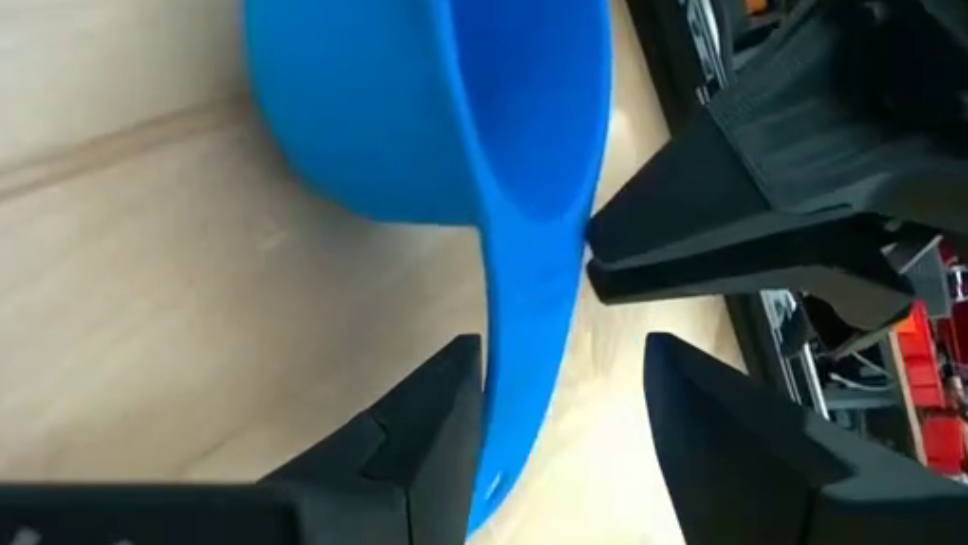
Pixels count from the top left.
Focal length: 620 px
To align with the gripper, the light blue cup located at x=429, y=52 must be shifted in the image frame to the right.
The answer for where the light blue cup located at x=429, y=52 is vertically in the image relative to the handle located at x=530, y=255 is up.
